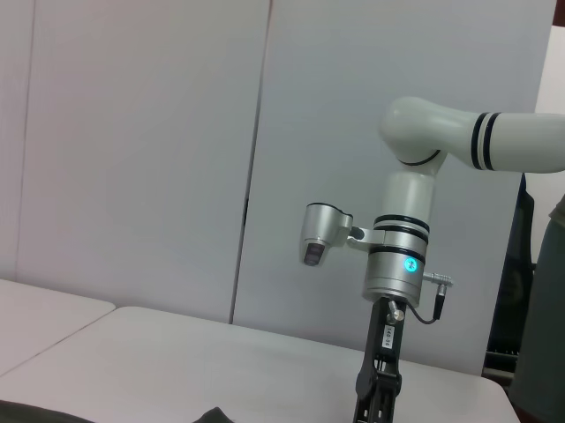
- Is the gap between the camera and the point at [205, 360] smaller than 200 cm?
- Yep.
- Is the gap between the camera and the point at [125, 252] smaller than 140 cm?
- Yep.
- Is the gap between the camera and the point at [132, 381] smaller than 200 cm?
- Yep.
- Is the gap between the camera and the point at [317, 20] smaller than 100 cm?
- Yep.
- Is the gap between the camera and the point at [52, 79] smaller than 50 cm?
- Nope.
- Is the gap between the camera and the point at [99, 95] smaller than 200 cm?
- Yep.
